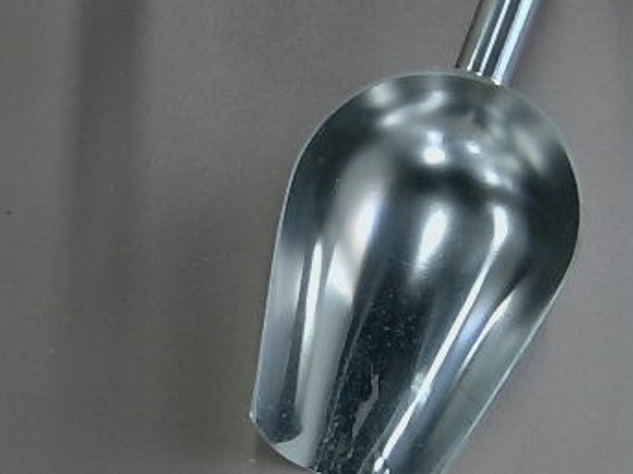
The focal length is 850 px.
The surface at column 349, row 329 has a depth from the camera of 30 cm.
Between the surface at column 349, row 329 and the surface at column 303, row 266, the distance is 3 cm.
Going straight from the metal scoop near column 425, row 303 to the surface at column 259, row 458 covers 8 cm.
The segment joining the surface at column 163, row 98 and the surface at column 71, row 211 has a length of 6 cm.
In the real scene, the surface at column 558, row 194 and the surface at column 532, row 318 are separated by 4 cm, point to point.
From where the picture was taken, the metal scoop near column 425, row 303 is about 30 cm away.
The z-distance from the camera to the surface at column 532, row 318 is 30 cm.
